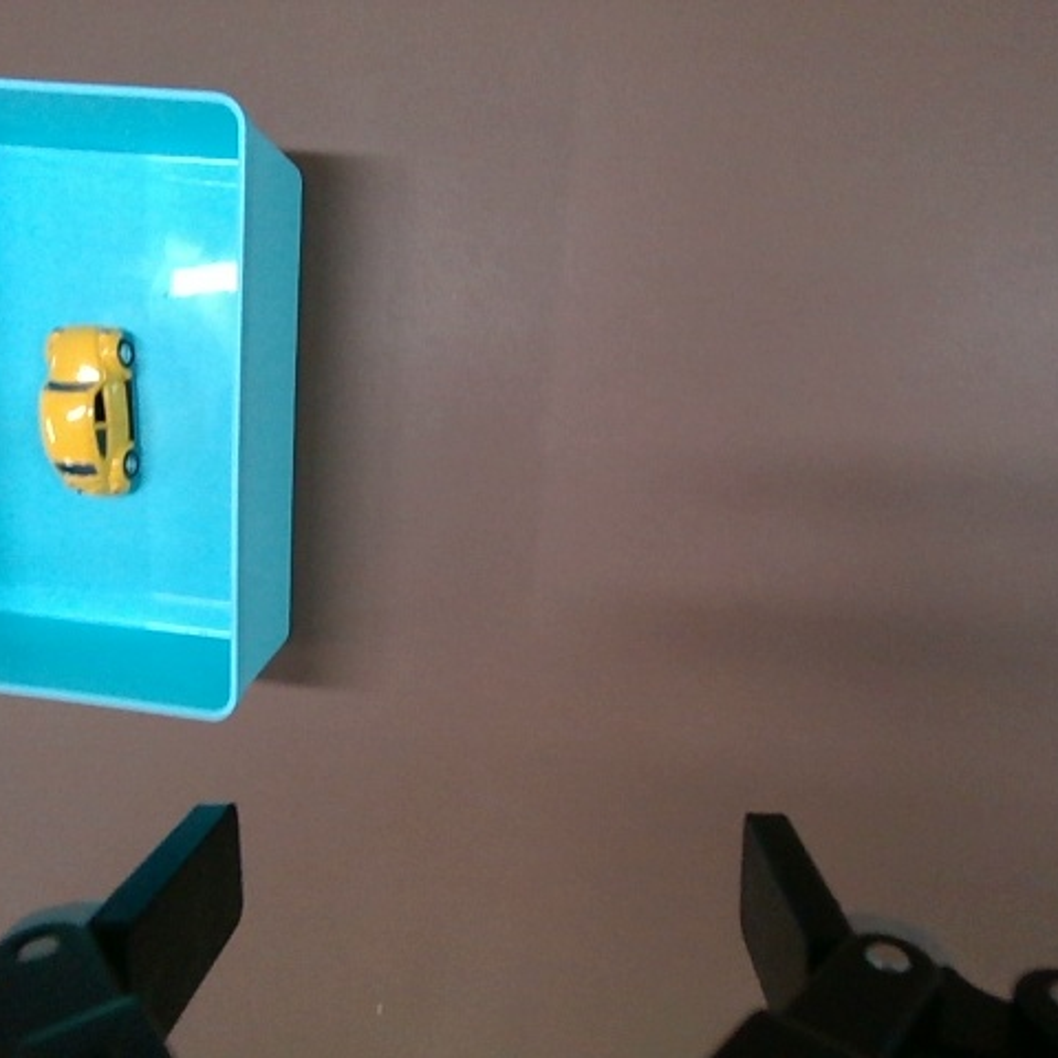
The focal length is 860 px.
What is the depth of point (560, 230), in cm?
50.0
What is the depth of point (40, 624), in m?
0.562
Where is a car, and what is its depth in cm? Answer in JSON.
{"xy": [89, 411], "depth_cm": 50.9}
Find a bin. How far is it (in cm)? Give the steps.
Location: (270, 397)
Edge pixels: (53, 698), (70, 85)
Span in pixels = √((70 - 53)² + (698 - 85)²) = 613 px
True span ≈ 32.4 cm
Distance = focal length × true span / span in pixels = 860 × 32.4 / 613 = 45.5 cm
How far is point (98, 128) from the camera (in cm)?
47.3
